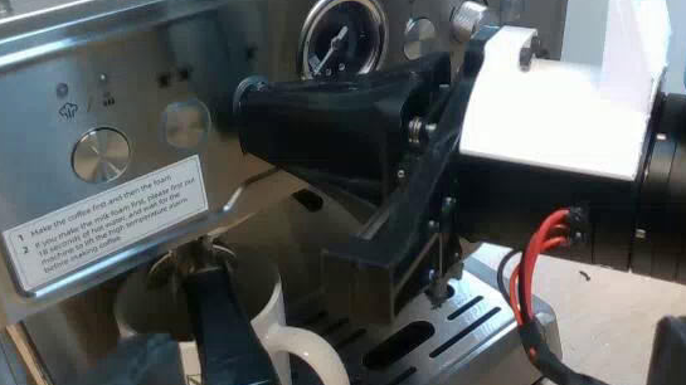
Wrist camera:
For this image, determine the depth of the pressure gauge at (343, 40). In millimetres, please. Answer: The pressure gauge at (343, 40) sits about 306 mm away.
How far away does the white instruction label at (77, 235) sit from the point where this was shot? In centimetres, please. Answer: The white instruction label at (77, 235) sits about 25.7 cm away.
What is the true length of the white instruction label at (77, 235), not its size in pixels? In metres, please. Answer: About 0.067 m, I think.
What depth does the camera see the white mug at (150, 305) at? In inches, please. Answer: The camera is 14.6 in from the white mug at (150, 305).
